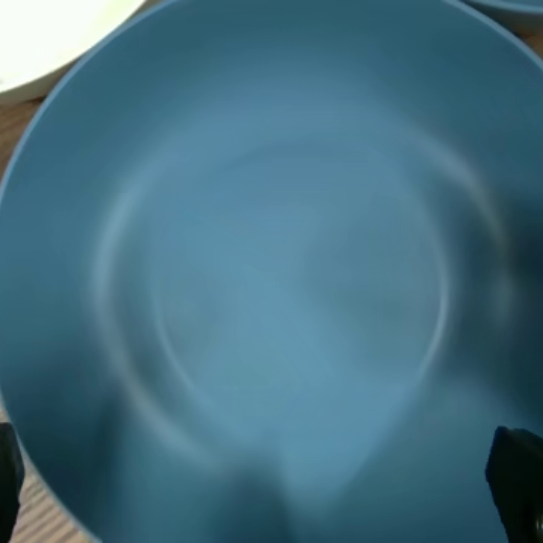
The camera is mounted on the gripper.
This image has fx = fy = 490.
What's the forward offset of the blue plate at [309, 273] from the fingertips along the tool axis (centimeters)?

10.4

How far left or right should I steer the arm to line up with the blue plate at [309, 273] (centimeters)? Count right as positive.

1.6

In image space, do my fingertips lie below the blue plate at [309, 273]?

yes

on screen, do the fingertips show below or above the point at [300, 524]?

above

